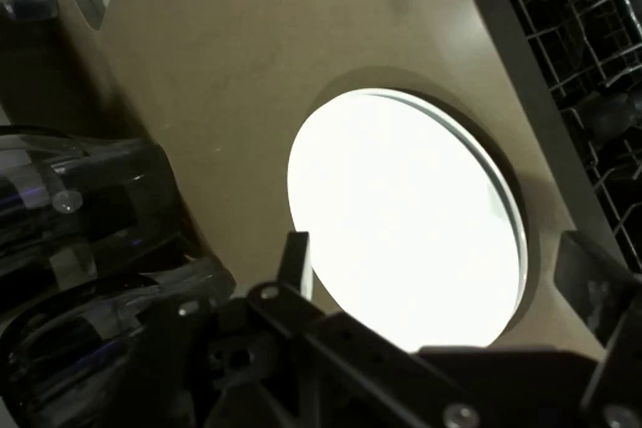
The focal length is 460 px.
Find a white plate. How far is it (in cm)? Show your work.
Pixel: (397, 202)
Edges: (312, 113), (495, 337)
Span in the image = √((495 - 312)² + (337 - 113)²) = 289 px
Physical span ≈ 19.6 cm
Distance = focal length × physical span / span in the image = 460 × 19.6 / 289 = 31.2 cm
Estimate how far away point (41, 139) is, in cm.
49.0
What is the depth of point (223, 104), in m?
0.45
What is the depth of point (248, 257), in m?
0.54
